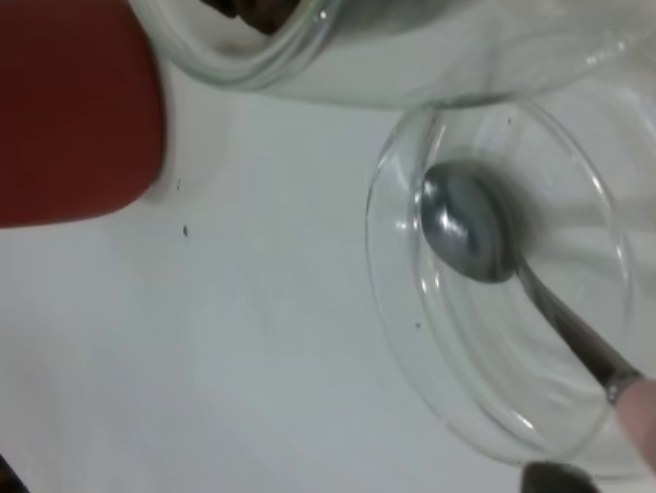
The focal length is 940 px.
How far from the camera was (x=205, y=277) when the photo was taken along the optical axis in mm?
360

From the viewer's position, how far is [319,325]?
29.2cm

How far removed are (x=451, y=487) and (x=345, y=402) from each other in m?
0.050

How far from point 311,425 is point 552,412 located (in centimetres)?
11.6

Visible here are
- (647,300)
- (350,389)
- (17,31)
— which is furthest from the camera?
(17,31)

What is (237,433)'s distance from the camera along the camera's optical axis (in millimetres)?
367

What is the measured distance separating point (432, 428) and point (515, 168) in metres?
0.082

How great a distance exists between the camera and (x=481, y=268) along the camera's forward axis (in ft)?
0.702

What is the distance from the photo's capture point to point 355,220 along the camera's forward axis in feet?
0.863

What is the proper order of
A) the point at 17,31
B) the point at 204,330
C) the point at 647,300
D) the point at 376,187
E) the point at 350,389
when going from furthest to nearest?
the point at 204,330 → the point at 17,31 → the point at 350,389 → the point at 376,187 → the point at 647,300

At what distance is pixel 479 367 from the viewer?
229 mm

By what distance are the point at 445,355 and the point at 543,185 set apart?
0.060 meters

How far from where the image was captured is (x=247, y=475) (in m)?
0.366

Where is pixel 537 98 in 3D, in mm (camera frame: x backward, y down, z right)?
(-196, -30, 43)

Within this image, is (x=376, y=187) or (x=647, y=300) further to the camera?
(x=376, y=187)

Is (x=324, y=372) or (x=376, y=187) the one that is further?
(x=324, y=372)

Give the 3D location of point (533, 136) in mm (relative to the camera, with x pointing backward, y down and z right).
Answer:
(-198, -23, 43)

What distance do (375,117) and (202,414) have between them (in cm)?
19.2

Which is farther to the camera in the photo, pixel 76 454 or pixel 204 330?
pixel 76 454

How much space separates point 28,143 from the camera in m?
0.324

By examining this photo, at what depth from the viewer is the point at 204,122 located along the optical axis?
331 millimetres

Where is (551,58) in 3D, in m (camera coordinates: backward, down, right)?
(-0.189, -0.037, 0.044)
